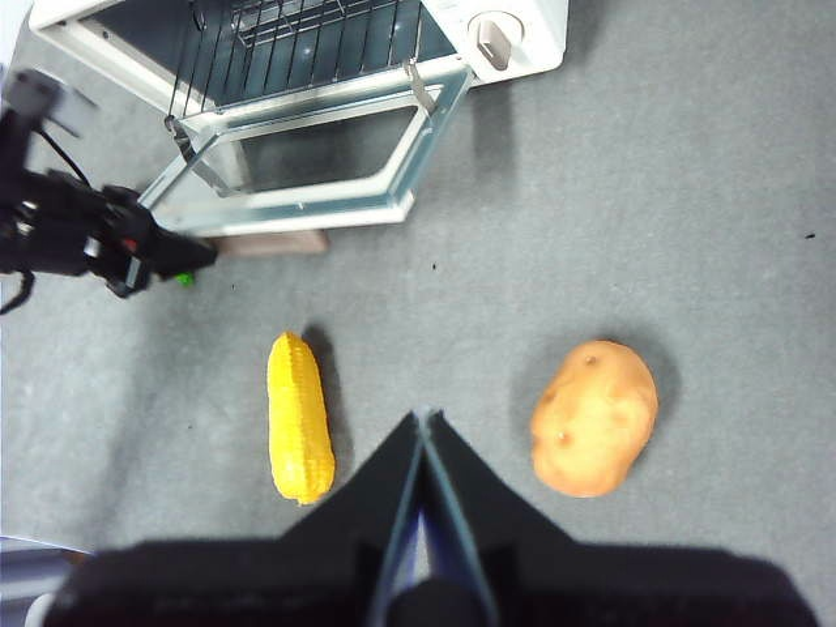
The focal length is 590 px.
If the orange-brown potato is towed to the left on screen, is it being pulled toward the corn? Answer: yes
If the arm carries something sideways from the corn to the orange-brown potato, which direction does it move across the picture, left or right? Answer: right
